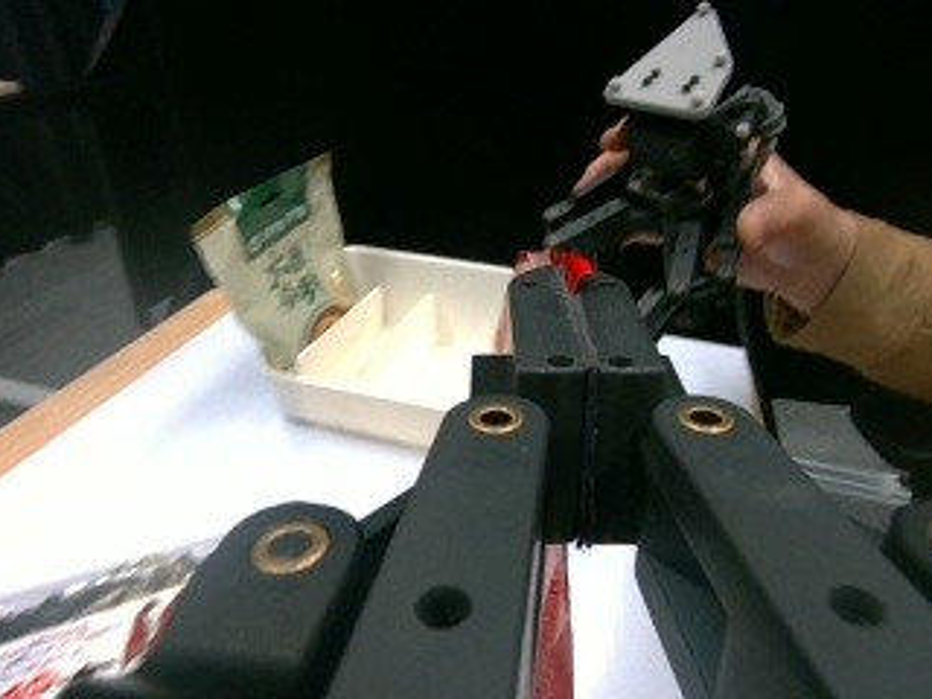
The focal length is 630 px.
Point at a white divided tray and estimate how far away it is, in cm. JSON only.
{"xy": [350, 388], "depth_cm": 44.4}
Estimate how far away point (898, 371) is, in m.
0.409
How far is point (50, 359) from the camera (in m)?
1.730
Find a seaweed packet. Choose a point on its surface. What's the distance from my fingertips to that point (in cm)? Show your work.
Where the fingertips would meet: pixel (549, 322), depth: about 10.8 cm
Seaweed packet: pixel (269, 240), depth: about 45.3 cm
Forward = object depth - fingertip depth = 45.3 - 10.8 = 34.5 cm
Right of the fingertips: about -18.6 cm
Down from the fingertips: about -7.4 cm
Straight-line distance = sqrt(forward^2 + right^2 + down^2) = sqrt(34.5^2 + (-18.6)^2 + (-7.4)^2) = 39.9 cm
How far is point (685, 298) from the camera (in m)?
0.296
